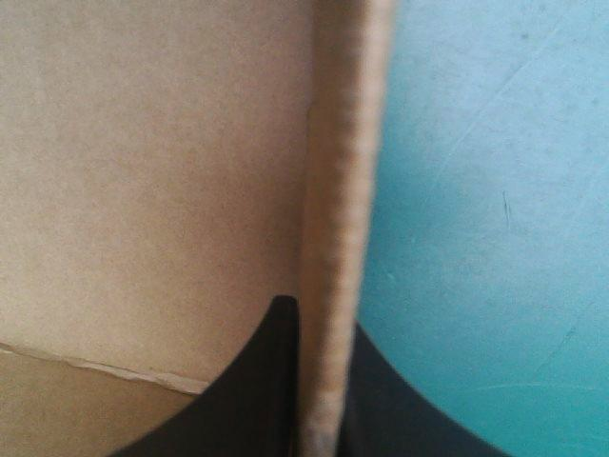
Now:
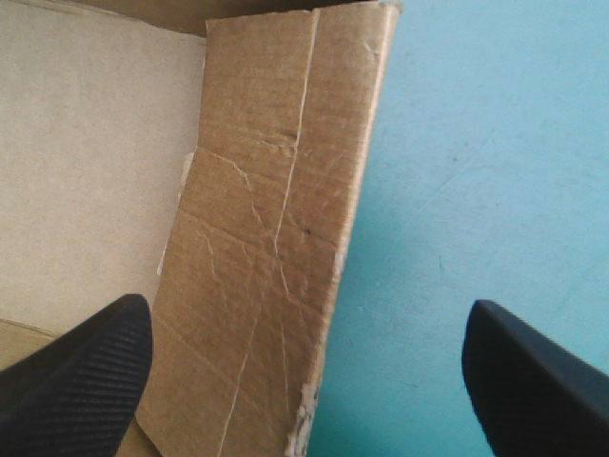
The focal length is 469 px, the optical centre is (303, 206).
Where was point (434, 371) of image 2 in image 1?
[501, 349]
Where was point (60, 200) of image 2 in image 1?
out of view
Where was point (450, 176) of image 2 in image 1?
[517, 66]
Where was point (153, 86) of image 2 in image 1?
out of view
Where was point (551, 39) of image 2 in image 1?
out of view
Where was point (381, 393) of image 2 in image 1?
[428, 381]
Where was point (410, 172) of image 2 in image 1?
[452, 68]
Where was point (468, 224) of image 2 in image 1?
[548, 138]
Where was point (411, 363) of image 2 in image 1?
[468, 340]
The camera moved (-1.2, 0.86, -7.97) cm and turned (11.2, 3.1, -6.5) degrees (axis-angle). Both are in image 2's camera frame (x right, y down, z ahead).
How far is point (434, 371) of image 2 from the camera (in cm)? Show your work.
Match in image 1: (501, 349)
Lens distortion: small
Corrected for the turn = (501, 349) rotated by (-11.2, -3.1, 6.5) degrees = (464, 475)
Shift in y = 475 − 371 = 104 px
Pixels from centre = 475 − 206 = 269 px
Depth = (focal length × move down − pixels from centre × move ahead) / shift = (469 × 0.86 − 269 × (-7.97)) / 104 = (403.34 − (-2143.93)) / 104 = 2547.27 / 104 = 24.5 cm
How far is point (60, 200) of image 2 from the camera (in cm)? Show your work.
Match in image 1: out of view, so can't triangulate
Depth by eye ≈ 24.9 cm
